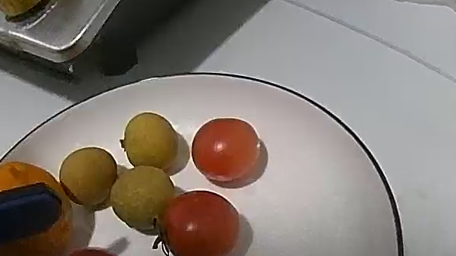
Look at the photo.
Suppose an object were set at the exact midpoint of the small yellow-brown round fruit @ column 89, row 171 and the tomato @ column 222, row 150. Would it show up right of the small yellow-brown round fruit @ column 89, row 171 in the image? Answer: yes
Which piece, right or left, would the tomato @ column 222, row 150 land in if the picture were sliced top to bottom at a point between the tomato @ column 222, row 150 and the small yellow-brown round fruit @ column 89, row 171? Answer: right
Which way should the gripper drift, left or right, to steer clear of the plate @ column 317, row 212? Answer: left
